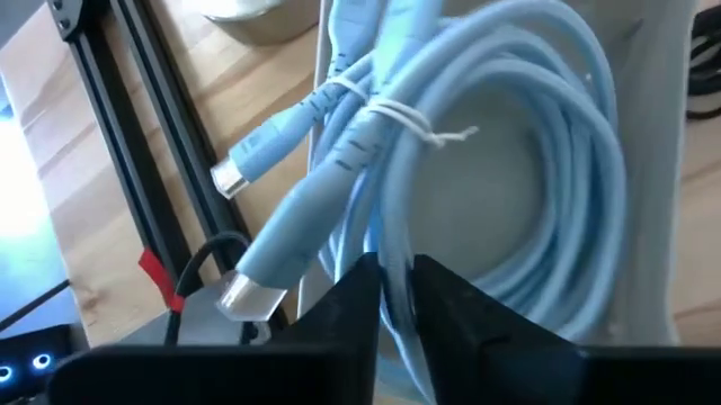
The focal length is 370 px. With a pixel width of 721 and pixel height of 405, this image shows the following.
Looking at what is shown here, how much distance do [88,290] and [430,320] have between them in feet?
1.106

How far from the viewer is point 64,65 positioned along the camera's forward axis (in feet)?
1.025

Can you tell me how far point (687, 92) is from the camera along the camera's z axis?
16.9 centimetres

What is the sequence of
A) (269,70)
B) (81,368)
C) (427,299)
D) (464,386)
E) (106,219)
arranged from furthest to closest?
(106,219) > (269,70) > (427,299) > (464,386) > (81,368)

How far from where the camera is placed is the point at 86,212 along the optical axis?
30.5 centimetres

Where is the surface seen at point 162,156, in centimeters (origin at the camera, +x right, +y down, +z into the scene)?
(-15.4, -3.7, 27.8)

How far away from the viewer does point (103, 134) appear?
27.9cm

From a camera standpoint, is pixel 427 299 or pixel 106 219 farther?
pixel 106 219

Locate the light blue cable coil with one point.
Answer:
[495,169]

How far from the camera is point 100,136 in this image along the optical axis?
293mm

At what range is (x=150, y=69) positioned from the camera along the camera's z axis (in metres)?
0.268

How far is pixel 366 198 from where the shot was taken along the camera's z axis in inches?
3.76

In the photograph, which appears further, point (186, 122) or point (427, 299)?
point (186, 122)

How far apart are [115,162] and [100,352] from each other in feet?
0.960

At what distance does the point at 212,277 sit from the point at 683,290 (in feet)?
0.916

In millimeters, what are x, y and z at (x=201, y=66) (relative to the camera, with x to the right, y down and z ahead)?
(-123, -105, 275)

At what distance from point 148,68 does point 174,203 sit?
4.02 inches

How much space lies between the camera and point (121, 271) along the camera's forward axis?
0.960 ft
